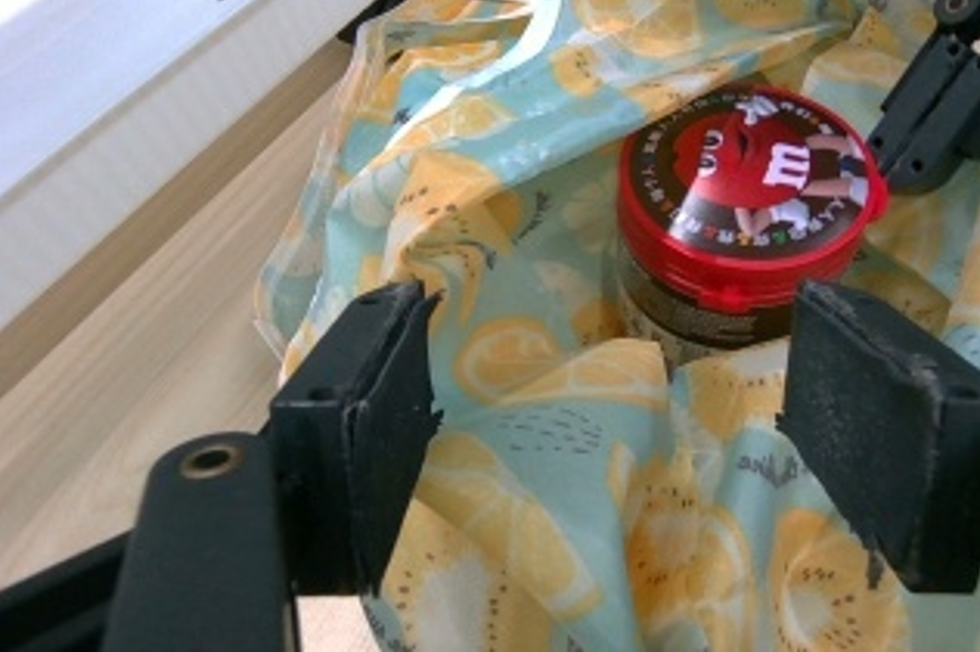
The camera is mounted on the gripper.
<question>How wide do my fingers need to spread to hold the round candy canister?</question>
<answer>Approximately 6.6 centimetres.</answer>
<question>Which is nearer to the camera, would you say: the round candy canister or the lemon-print fabric bag?</question>
<answer>The round candy canister.</answer>
<question>How far do you reckon the round candy canister at column 755, row 194 is from the lemon-print fabric bag at column 556, row 45?</question>
<answer>Approximately 8.4 centimetres.</answer>
